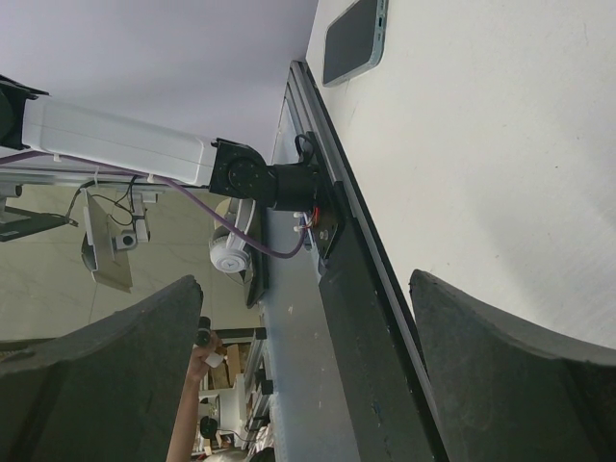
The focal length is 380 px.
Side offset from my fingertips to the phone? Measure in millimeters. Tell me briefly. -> For the phone: 51 mm to the right.
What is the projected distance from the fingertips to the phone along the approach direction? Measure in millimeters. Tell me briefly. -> Still 333 mm.
